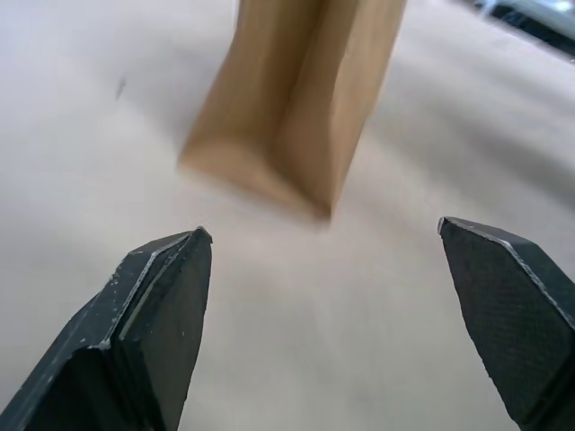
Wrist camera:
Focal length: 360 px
What's the range from the camera to pixel x=452, y=222 (cm)?
Roughly 9.7 centimeters from the viewpoint.

What's the camera's distance to pixel x=220, y=172 (cm)?
Around 21.0 centimeters.

Pixel x=135, y=276 is how far from pixel x=220, y=172 (cm)?
Estimated: 14.8 centimeters.

Estimate depth: pixel x=513, y=368. Use cm.
Somewhere near 6.9 centimeters.

